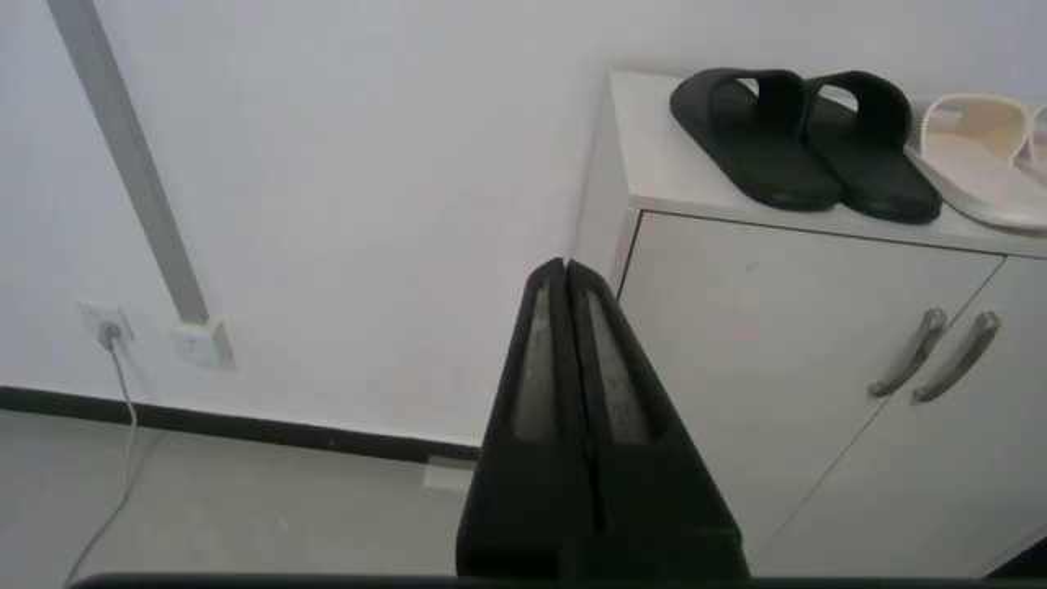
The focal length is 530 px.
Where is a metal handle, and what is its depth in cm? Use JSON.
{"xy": [987, 324], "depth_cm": 40.0}
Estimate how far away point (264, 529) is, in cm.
94.8
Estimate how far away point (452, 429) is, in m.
1.01
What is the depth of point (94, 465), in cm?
99.1
